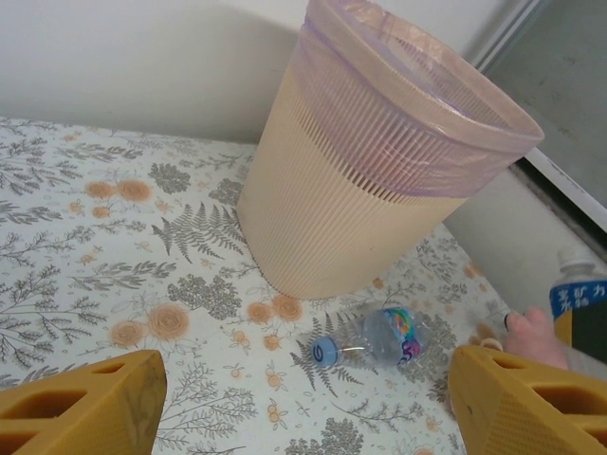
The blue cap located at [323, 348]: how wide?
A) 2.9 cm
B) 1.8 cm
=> A
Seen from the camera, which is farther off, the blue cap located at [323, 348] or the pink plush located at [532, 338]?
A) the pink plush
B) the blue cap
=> A
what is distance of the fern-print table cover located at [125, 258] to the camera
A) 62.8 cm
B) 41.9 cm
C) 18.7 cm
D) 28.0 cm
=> B
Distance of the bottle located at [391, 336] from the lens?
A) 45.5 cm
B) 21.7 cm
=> A
